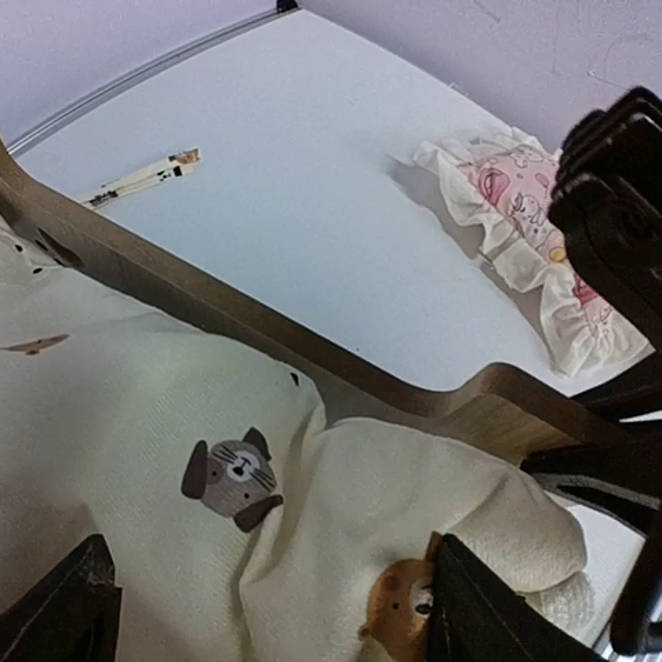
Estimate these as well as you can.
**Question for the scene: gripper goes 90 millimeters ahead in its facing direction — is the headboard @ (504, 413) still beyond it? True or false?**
false

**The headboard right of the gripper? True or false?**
true

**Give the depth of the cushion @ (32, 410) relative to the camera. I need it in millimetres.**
118 millimeters

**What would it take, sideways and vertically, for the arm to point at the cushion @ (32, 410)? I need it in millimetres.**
68 millimeters left; 15 millimeters up

